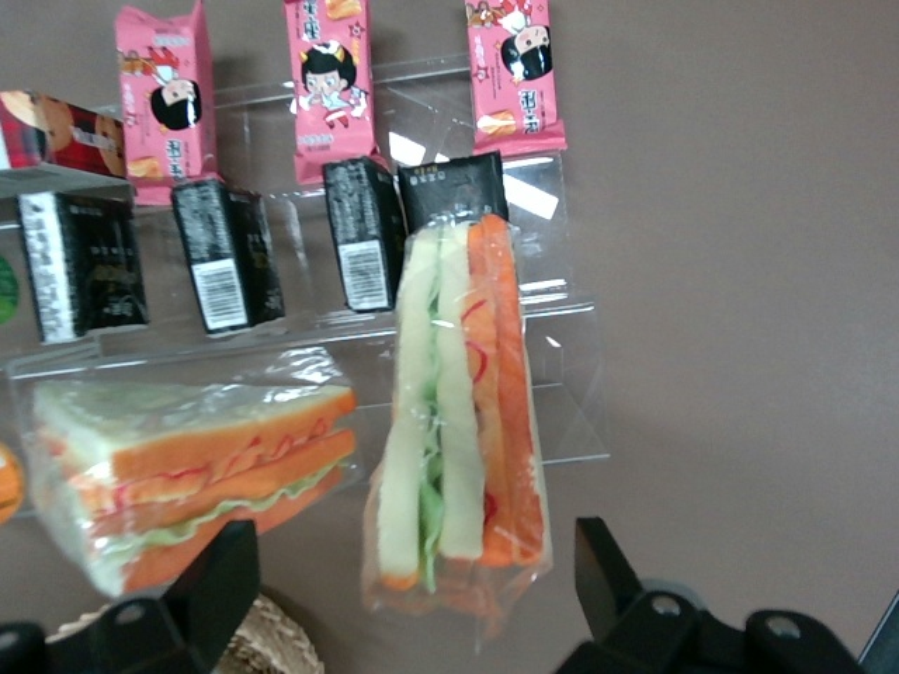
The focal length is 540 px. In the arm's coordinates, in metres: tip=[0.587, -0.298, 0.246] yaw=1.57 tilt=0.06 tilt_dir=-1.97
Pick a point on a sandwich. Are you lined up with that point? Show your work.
Sandwich: at (458, 423)
Where the gripper would land: (424, 515)
Offset right in the image ≈ 0.009 m
Offset up in the image ≈ 0.022 m
Image right, in the arm's axes = (cos(yaw), sin(yaw)) = (cos(1.57), sin(1.57)) = (0.001, 1.000)
Image up, in the arm's axes = (-sin(yaw), cos(yaw)) = (-1.000, 0.001)
Move = offset right × image right + offset up × image up = 0.009 × (0.001, 1.000) + 0.022 × (-1.000, 0.001) = (-0.022, 0.009) m
New position = tip + move = (0.587, -0.298) + (-0.022, 0.009) = (0.565, -0.289) m
Length of the move = √((-0.022)² + 0.009²) = 0.024 m
Lined up (within 0.02 m)? 0.024 ≥ 0.02, so no
